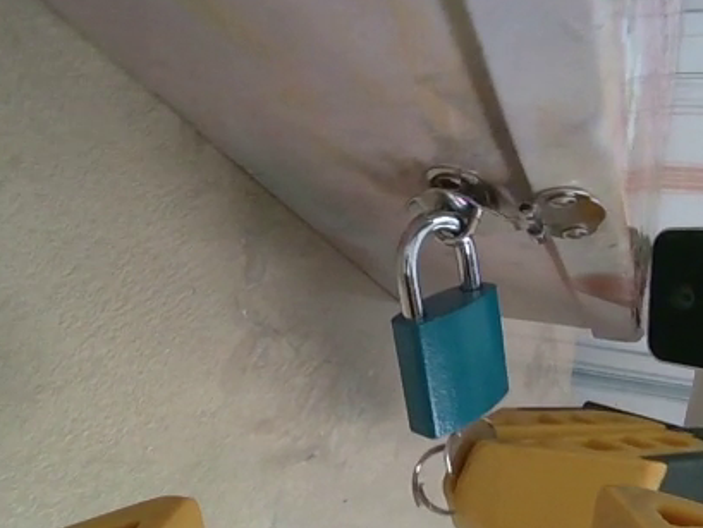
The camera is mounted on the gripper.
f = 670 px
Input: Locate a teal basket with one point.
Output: This image doesn't seem to have a teal basket in it.
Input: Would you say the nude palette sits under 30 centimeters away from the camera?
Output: This image doesn't seem to have a nude palette in it.
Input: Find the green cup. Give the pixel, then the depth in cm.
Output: I don't see the green cup anywhere in the frame.
